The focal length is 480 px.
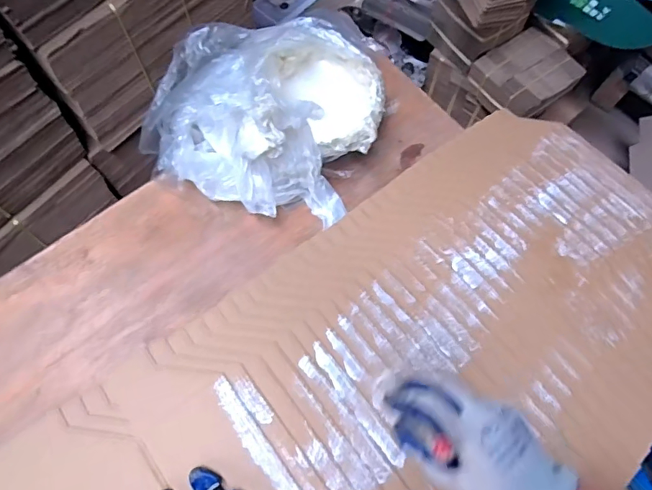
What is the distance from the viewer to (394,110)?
702 mm

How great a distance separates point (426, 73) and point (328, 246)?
1.036m

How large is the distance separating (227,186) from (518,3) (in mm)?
890

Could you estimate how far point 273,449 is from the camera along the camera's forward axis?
464 mm

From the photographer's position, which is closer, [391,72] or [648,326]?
[648,326]

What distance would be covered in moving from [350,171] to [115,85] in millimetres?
652

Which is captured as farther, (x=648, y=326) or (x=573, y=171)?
(x=573, y=171)

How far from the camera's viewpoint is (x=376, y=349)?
521 millimetres

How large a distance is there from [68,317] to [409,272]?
0.419 metres

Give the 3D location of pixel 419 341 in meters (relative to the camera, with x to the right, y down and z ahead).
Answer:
(0.104, 0.107, 0.531)

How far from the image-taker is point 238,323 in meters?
0.523

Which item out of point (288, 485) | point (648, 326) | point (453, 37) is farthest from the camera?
point (453, 37)

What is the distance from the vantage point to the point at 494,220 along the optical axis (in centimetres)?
61.9

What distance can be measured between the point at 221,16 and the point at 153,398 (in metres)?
0.905

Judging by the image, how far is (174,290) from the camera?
23.74 inches

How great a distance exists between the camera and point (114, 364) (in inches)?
21.78

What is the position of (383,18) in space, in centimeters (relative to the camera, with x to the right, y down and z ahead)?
(17.4, -68.9, 145.1)

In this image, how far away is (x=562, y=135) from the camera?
708 millimetres

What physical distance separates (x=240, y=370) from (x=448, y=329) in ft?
0.773

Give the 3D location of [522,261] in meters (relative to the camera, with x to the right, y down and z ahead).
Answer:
(0.244, 0.020, 0.594)

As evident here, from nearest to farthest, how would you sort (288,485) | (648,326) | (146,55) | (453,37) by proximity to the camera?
(288,485) < (648,326) < (146,55) < (453,37)

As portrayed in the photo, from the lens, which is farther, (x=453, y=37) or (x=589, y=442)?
(x=453, y=37)

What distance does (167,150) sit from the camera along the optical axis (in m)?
0.612
